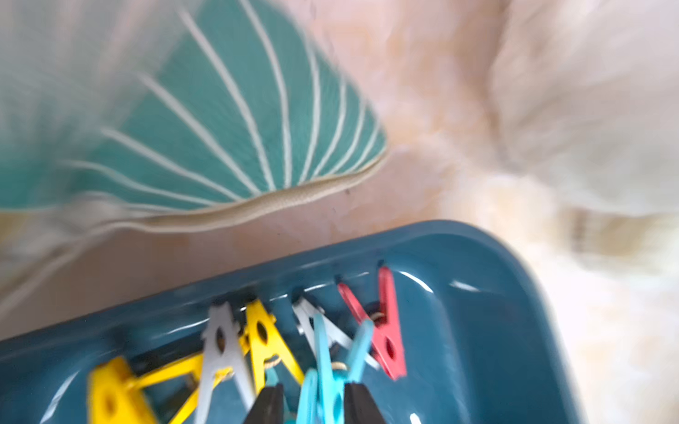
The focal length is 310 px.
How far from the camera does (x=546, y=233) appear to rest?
23.1 cm

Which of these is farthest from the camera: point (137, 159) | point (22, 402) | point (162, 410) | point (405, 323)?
point (405, 323)

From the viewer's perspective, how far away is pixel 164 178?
0.071 meters

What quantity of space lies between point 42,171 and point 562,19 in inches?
7.66

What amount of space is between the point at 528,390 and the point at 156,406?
185 mm

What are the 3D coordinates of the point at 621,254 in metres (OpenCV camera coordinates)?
(0.172, 0.025, 0.208)

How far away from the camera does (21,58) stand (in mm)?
48

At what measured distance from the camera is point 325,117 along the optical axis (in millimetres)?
90

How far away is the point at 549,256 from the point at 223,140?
0.237m

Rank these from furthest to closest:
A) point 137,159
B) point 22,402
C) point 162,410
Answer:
point 162,410 → point 22,402 → point 137,159

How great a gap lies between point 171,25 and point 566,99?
0.159m

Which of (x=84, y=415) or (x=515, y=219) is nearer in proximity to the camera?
(x=84, y=415)

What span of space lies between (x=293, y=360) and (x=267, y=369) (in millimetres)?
15

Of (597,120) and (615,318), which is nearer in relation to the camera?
(597,120)

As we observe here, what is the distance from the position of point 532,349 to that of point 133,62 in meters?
0.180

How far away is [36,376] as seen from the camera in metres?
0.116

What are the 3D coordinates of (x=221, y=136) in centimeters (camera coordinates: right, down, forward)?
(-2.8, -1.7, 7.3)

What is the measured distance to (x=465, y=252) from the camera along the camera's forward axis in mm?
149

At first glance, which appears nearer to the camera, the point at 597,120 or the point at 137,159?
the point at 137,159

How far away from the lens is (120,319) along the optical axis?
9.7 cm

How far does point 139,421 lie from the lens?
0.407ft

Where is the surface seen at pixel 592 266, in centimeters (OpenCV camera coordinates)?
(17.1, 3.5, 22.8)

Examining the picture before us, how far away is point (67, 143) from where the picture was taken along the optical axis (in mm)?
57
